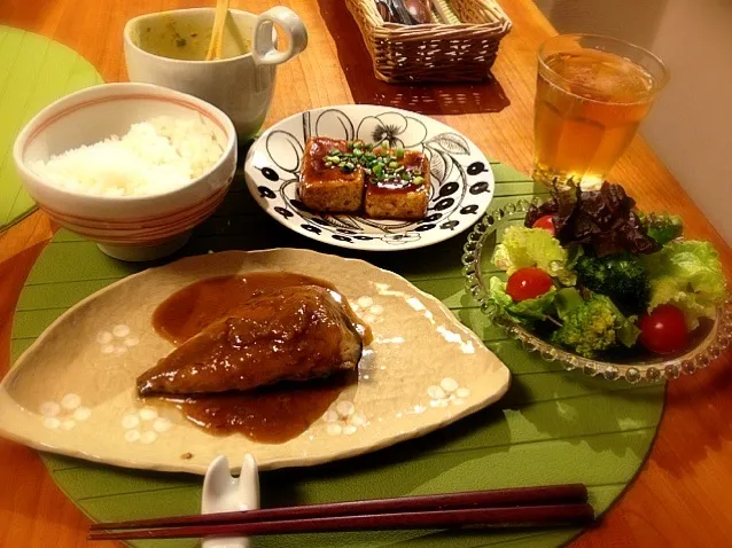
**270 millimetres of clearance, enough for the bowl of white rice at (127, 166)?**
Yes.

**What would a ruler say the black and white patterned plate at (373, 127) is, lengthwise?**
162 millimetres.

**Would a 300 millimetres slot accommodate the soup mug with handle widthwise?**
Yes.

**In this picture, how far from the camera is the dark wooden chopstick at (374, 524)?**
466 millimetres.

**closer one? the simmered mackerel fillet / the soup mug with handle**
The simmered mackerel fillet.

